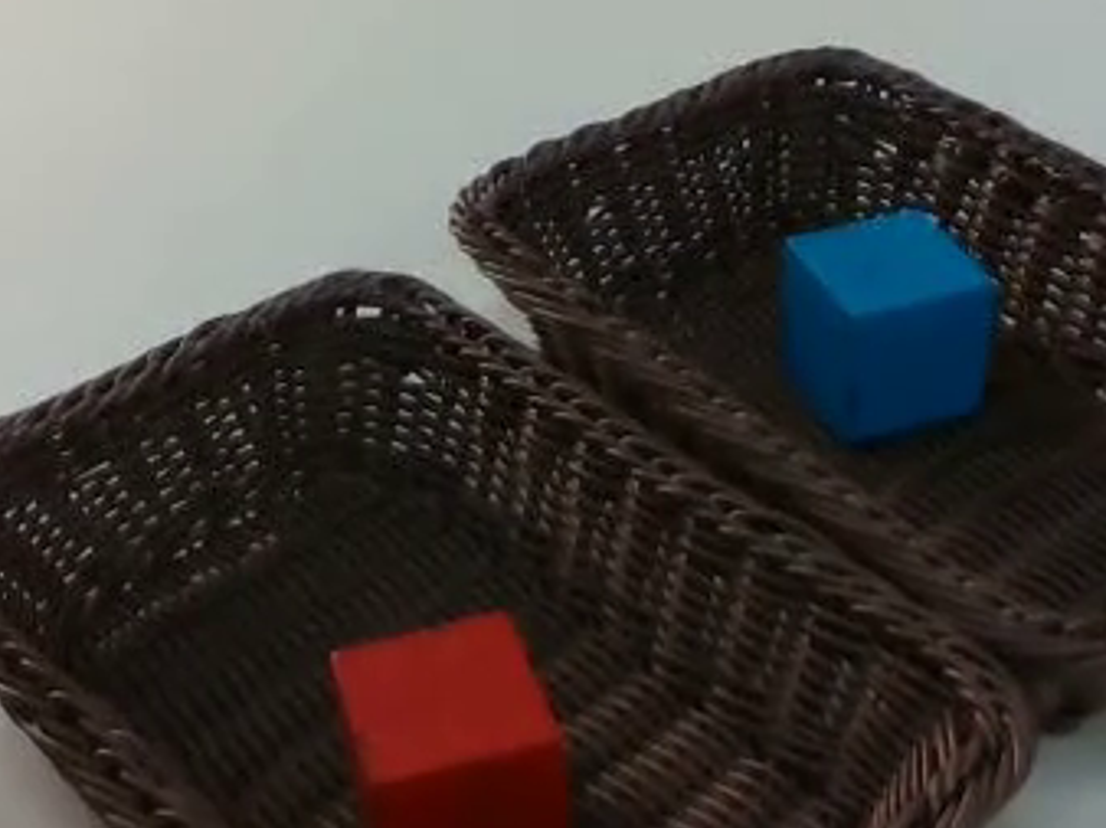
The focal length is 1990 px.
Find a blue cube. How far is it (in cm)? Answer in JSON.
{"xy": [891, 322], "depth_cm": 61.3}
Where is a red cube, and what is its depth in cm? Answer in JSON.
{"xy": [449, 754], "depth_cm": 48.1}
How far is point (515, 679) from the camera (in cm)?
50.1
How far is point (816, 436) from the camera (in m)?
0.647
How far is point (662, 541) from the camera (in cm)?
56.4
